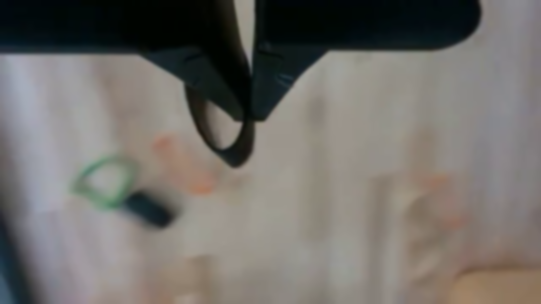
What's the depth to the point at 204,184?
30.2 cm

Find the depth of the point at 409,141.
31.0 cm

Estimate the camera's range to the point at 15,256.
30.4 cm

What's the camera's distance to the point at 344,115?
29.6 cm

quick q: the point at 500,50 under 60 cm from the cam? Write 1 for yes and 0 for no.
1

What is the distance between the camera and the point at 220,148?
29.6 cm

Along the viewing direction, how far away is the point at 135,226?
30.9 cm

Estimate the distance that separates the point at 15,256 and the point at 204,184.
22.8 cm

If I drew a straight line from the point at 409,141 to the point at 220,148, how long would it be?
21.3 cm

